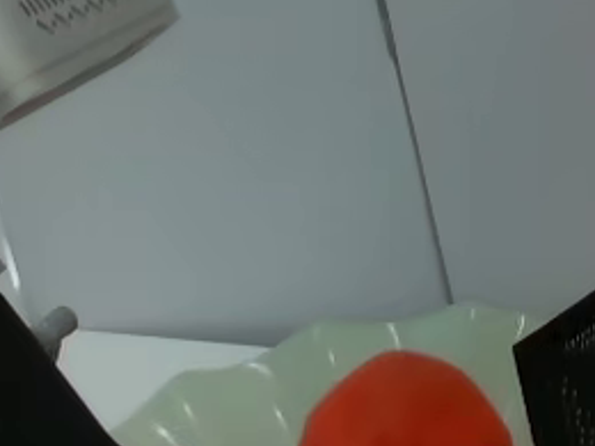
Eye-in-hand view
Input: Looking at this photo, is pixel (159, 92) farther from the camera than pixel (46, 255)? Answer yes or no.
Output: no
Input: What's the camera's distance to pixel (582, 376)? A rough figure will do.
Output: roughly 375 mm
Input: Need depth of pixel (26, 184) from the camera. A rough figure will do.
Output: roughly 1005 mm
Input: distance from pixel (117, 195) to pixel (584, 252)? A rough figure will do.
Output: roughly 366 mm
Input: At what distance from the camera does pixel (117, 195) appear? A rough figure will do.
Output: roughly 937 mm
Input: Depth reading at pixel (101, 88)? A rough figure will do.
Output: roughly 911 mm
